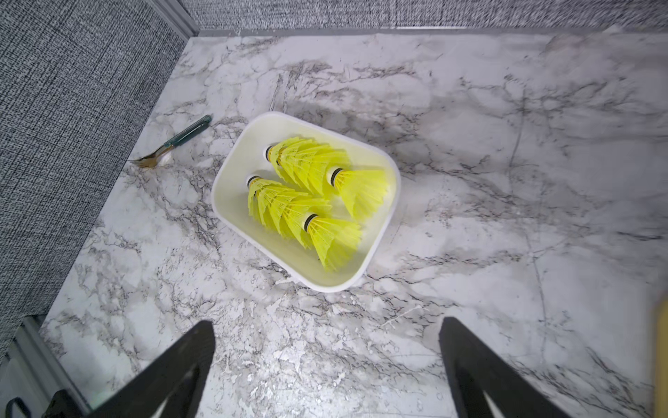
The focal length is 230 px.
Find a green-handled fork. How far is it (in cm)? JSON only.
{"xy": [174, 145], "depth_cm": 48.8}
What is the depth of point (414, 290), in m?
0.27
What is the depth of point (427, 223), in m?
0.29
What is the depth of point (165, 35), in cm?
59.6
